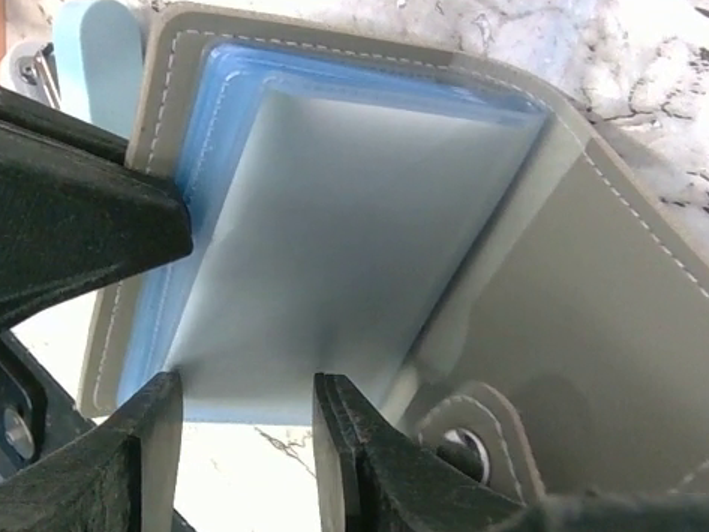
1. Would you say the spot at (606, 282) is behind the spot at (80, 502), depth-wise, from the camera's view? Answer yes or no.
yes
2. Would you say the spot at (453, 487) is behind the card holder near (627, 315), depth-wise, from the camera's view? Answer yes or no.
no
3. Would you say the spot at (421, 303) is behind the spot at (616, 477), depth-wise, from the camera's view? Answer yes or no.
yes
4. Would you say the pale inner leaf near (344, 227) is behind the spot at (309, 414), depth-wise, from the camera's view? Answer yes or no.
no
